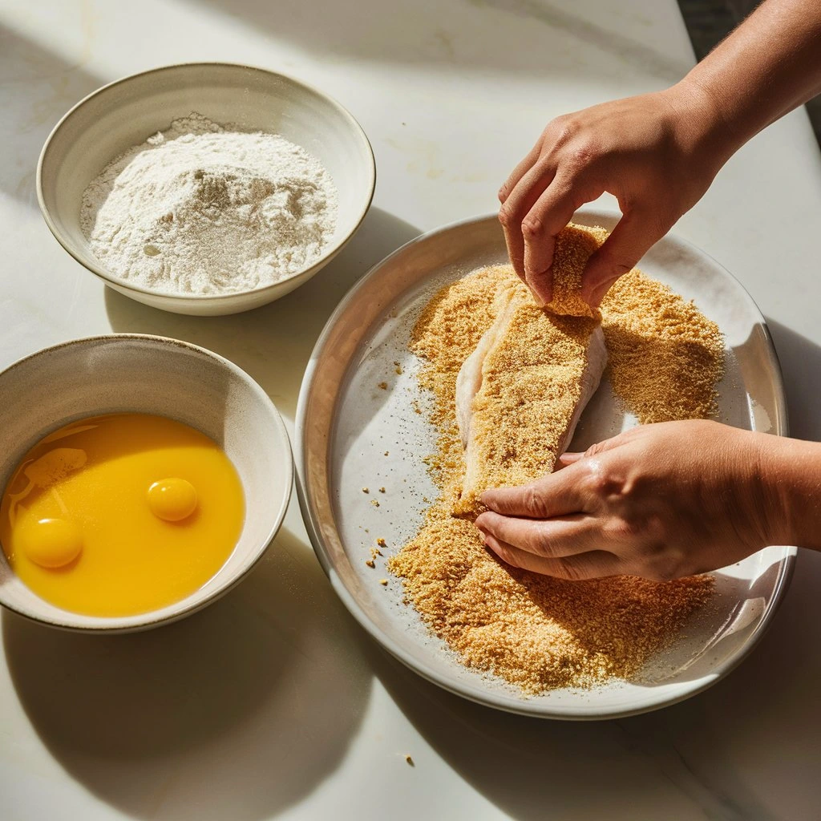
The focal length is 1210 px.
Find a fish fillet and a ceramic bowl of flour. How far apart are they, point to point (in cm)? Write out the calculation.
Fish fillet: pixel (523, 394), depth ≈ 61.5 cm
Ceramic bowl of flour: pixel (204, 186), depth ≈ 63.9 cm
Difference in the image plane ≈ 20.0 cm
Depth difference = 63.9 - 61.5 = 2.4 cm
Distance = sqrt(difference in the image plane^2 + depth difference^2) = sqrt(20.0^2 + 2.4^2) = 20.1 cm
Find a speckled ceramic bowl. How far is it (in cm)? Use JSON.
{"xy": [219, 104], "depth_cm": 69.9}
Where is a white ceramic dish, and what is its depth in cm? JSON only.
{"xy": [406, 435], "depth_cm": 61.9}
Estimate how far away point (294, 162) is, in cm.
67.9
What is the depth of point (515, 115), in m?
0.773
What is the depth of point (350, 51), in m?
0.793
